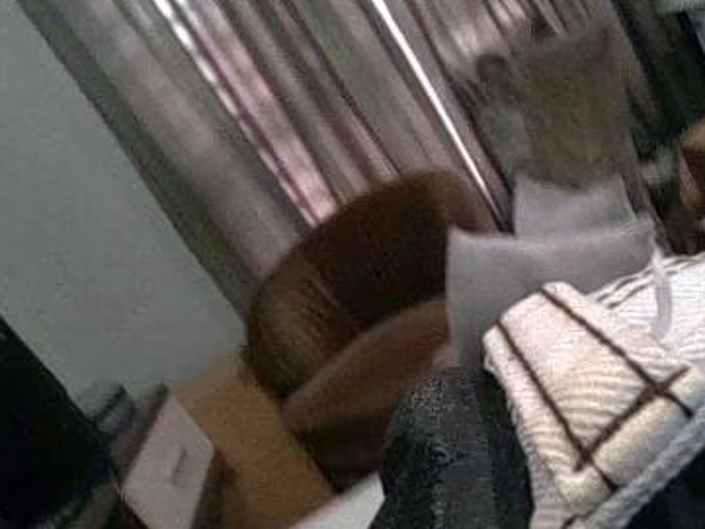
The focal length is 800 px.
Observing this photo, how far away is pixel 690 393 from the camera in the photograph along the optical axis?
2.21 inches

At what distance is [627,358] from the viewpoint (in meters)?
0.064

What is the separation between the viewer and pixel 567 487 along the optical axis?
5.7 cm

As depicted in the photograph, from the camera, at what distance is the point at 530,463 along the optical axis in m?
0.064

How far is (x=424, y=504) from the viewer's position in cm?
6.1

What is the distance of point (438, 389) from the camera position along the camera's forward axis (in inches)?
2.99
